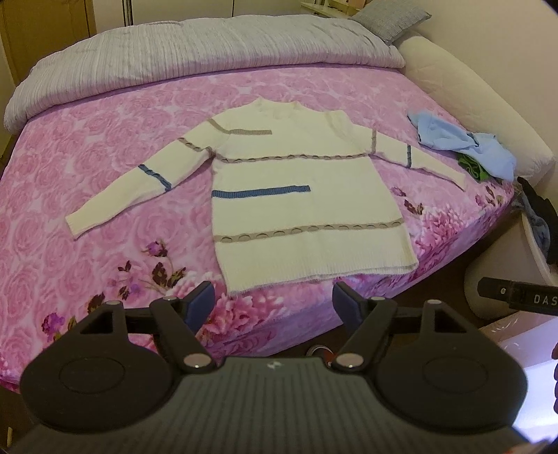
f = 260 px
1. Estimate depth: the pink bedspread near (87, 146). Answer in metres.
Roughly 0.605 m
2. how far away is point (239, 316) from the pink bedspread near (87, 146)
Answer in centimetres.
Roughly 65.8 cm
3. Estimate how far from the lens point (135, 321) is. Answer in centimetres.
Roughly 8.1 cm
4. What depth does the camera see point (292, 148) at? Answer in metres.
Roughly 0.672 m
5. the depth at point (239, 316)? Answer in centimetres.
Roughly 42.9 cm
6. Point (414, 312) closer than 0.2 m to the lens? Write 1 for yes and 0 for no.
1
